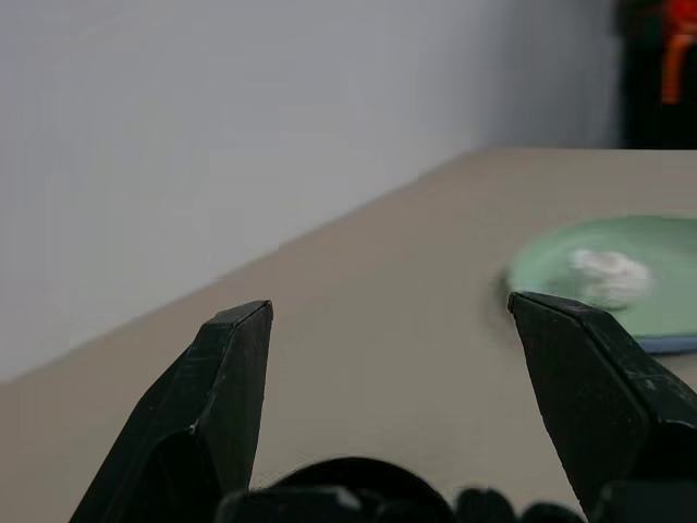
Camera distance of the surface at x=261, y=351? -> 0.094 meters
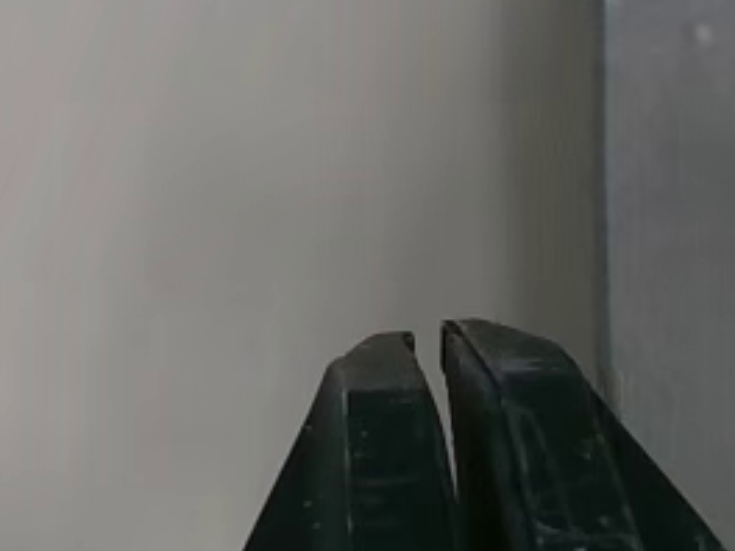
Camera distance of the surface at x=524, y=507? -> 0.071 meters
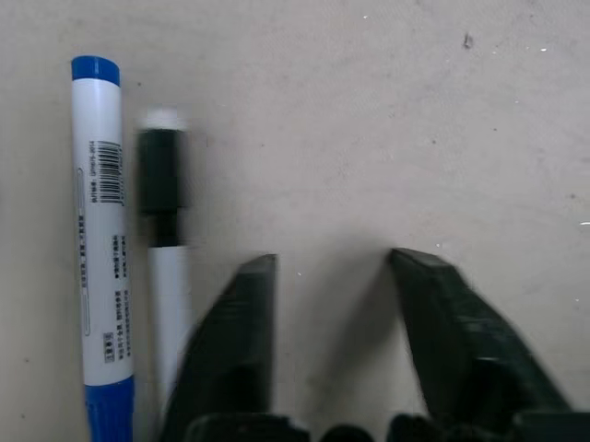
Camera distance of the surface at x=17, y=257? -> 0.105 meters
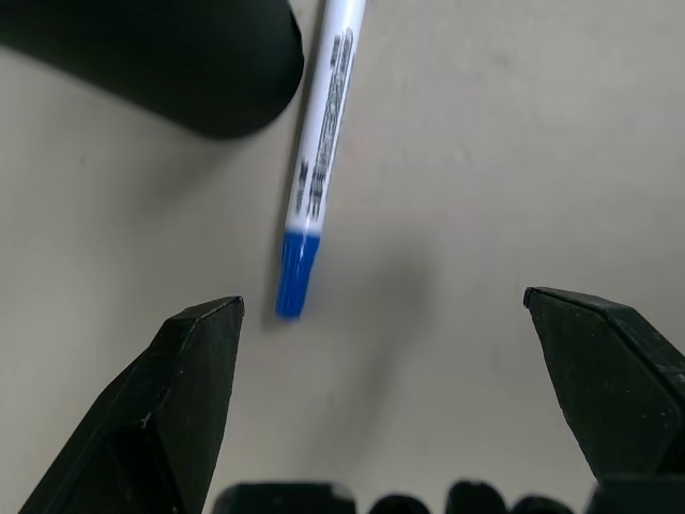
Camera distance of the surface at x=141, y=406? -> 0.060 meters
